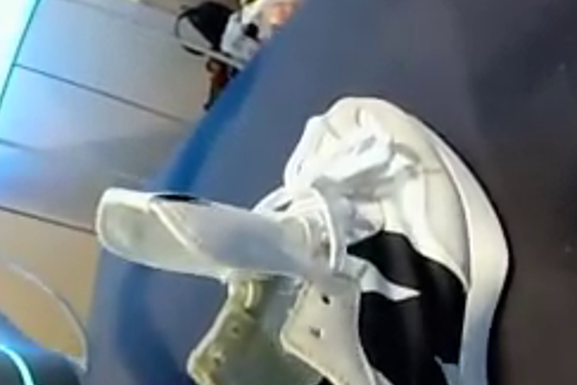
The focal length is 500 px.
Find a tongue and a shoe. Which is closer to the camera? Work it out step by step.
Tongue: at (157, 229), depth ~ 16.7 cm
Shoe: at (362, 276), depth ~ 19.2 cm
Comparison: 16.7 < 19.2
Closer: tongue
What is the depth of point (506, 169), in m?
0.24
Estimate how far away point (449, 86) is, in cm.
28.5
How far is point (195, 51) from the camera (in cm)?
267.8
